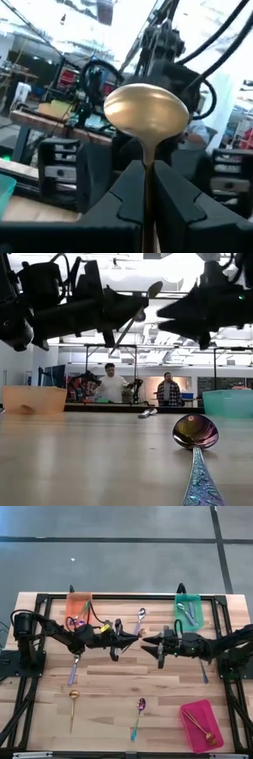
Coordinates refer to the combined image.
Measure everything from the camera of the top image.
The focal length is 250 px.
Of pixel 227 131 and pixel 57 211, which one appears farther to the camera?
pixel 227 131

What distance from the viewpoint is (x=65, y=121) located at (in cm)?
160.0

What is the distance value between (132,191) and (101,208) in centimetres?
1.3

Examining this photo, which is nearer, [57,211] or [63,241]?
[63,241]

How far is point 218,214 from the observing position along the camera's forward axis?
61 millimetres

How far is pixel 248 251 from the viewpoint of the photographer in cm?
3.7

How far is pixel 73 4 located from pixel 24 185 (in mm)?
4927

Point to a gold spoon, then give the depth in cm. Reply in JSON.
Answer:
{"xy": [144, 115], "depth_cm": 10.5}

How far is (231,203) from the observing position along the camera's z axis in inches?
8.21

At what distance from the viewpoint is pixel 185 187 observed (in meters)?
0.08

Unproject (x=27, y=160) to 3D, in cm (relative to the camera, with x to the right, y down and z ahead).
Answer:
(-66.9, 23.0, 168.6)

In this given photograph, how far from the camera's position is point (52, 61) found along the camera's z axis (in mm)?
4870

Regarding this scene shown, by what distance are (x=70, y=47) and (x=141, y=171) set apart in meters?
5.12

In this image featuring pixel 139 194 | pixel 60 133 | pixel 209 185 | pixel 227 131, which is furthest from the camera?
pixel 227 131

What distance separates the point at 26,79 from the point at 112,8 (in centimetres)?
214.8

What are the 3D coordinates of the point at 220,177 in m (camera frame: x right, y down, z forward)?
(0.077, 0.042, 0.202)

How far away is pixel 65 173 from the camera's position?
0.717 ft

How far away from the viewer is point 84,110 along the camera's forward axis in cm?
169.3
